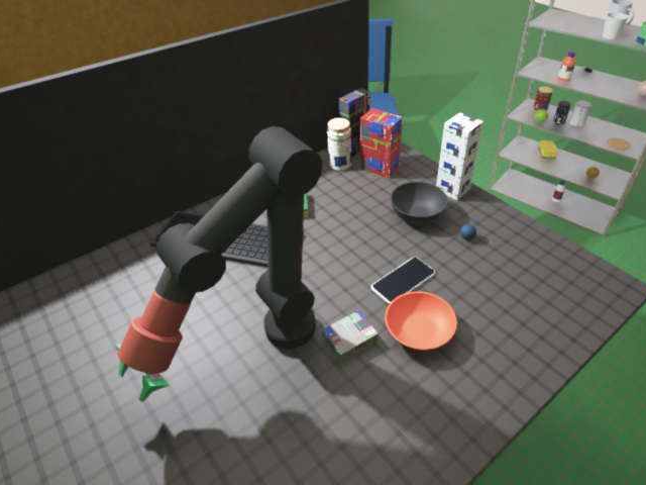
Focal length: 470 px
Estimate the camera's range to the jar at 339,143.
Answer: ~1332 mm
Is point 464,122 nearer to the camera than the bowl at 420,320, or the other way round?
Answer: the bowl at 420,320
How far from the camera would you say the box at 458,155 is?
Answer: ~1182 mm
